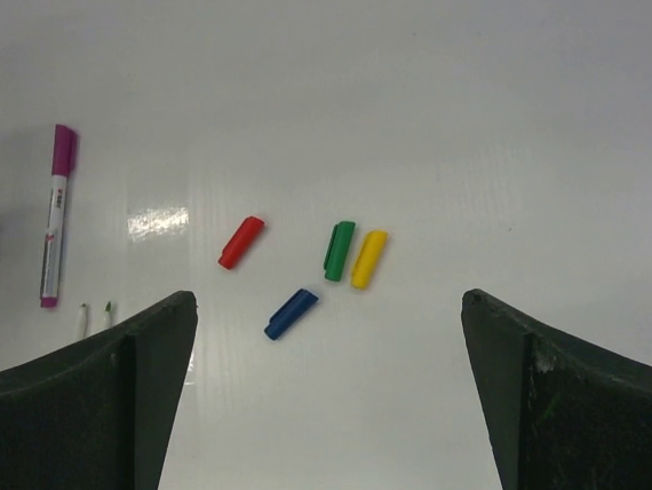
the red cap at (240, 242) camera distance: 31.3 cm
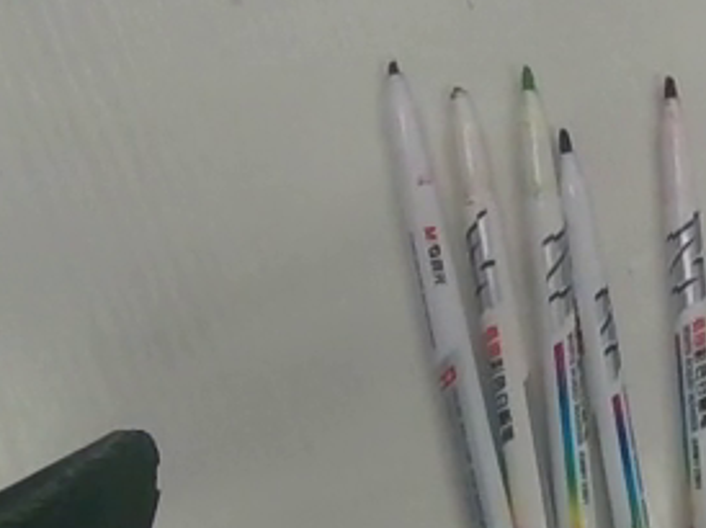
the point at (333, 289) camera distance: 25.4 cm
